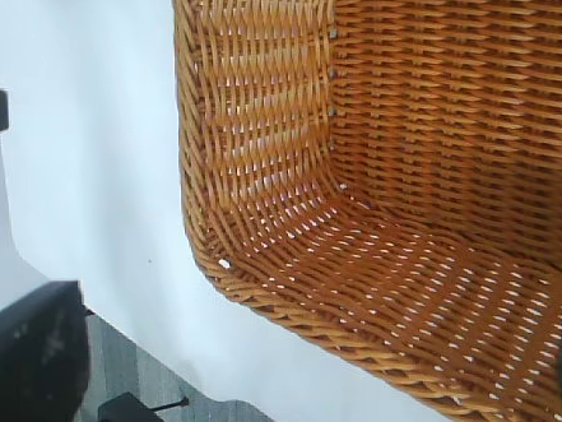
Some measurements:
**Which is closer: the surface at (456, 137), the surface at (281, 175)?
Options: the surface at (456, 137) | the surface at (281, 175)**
the surface at (456, 137)

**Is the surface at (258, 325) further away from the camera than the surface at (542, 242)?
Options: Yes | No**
Yes

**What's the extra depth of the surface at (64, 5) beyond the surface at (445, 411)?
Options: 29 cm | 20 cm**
29 cm

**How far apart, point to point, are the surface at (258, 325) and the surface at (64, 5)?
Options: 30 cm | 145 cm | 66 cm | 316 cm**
30 cm

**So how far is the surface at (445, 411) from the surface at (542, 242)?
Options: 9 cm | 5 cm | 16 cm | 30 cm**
9 cm

